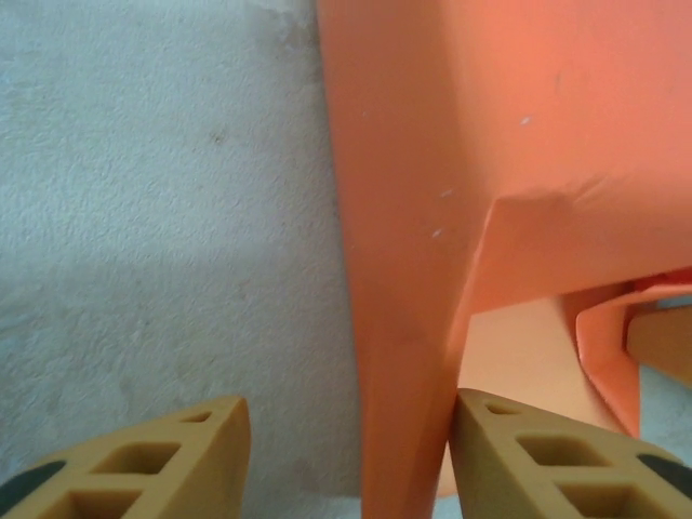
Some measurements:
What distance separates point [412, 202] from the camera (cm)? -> 8.7cm
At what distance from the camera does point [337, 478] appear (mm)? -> 116mm
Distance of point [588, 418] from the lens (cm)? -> 15.1cm
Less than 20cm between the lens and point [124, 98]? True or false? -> True
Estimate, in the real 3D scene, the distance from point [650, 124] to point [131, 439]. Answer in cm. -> 11.5cm
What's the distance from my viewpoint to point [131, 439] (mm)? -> 72mm
